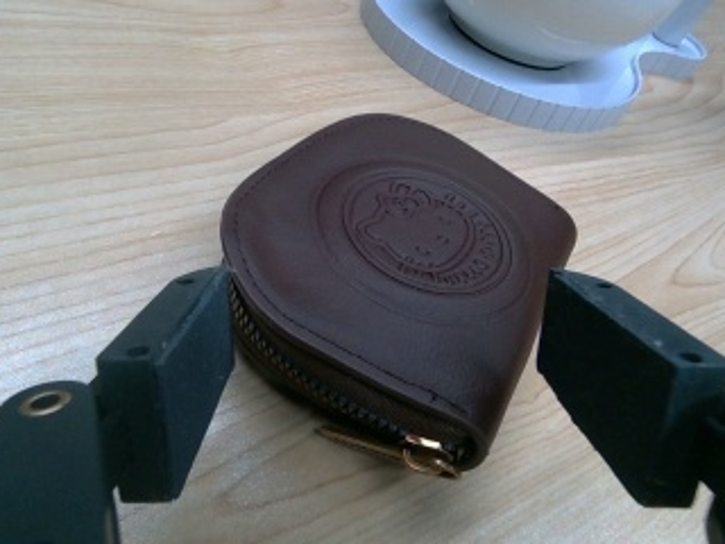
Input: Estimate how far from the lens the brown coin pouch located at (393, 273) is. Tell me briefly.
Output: Estimated at 12.3 cm.
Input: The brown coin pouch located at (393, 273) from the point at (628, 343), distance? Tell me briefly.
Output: Straight line: 5.8 cm.
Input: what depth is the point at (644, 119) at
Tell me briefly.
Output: 29.4 cm, roughly.
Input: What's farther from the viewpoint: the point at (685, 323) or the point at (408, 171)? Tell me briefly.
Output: It would be the point at (685, 323).
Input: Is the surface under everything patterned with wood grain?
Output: Yes, a light wood grain.
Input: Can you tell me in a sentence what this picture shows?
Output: A dark brown zippered pouch with an embossed round emblem sits on a light wood surface between two black gripper jaws, with a white cup on a pale saucer-like base behind it.
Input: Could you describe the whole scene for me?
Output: A small dark brown leather-like pouch with a brass-coloured zipper pull lies on a pale wood-grain surface, its top stamped with a circular cartoon-like design. Two black gripper jaws reach in from the left and right sides. At the top right, part of a white cup rests on a pale, ridged-edge base.
